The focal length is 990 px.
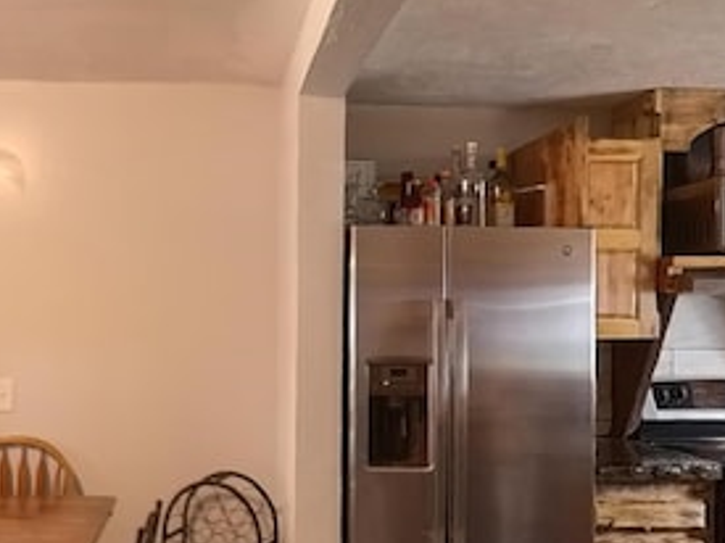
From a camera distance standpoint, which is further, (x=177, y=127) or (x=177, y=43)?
(x=177, y=127)

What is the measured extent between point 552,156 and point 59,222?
184 centimetres

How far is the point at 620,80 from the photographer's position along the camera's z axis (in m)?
3.60

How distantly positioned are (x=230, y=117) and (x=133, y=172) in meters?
0.42

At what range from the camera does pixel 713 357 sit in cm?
414

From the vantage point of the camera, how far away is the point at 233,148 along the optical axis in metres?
3.74

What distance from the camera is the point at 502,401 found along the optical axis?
10.5 ft

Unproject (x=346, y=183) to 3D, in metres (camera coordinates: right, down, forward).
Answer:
(-0.06, -0.30, 3.46)

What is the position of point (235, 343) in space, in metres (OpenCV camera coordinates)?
(-0.48, 0.27, 3.71)

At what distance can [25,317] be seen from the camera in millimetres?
3590

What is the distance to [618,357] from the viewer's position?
3983 mm

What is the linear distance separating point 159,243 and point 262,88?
703mm

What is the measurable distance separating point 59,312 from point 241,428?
0.82 metres

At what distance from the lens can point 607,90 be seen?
375cm

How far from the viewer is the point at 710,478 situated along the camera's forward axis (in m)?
3.46

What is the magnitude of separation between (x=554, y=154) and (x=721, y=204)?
1.92 feet

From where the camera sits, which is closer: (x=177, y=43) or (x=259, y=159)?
(x=177, y=43)

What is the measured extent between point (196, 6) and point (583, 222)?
1.59 meters

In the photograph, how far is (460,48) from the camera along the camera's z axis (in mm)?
3182

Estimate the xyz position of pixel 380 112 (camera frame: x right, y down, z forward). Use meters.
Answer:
(0.06, -0.62, 3.96)
